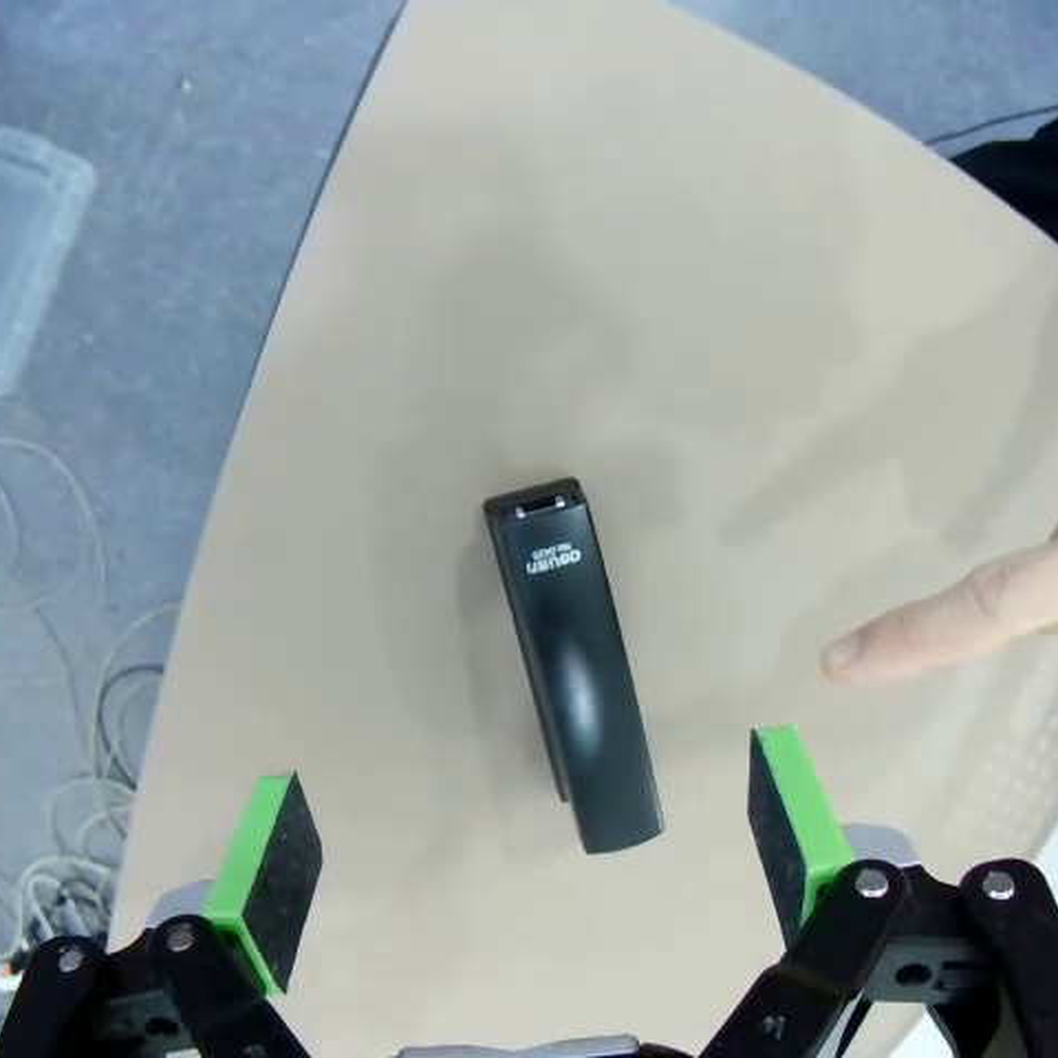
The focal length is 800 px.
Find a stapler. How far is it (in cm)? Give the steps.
Pixel: (571, 671)
Endpoints: (530, 680), (626, 655)
Size in the image = √((626 - 530)² + (680 - 655)²) = 99 px
Actual size ≈ 3.0 cm
Distance from the camera = focal length · actual size / size in the image = 800 · 3.0 / 99 = 24.2 cm
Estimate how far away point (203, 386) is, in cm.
111.2
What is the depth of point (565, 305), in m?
0.250
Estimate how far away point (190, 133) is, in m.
1.028
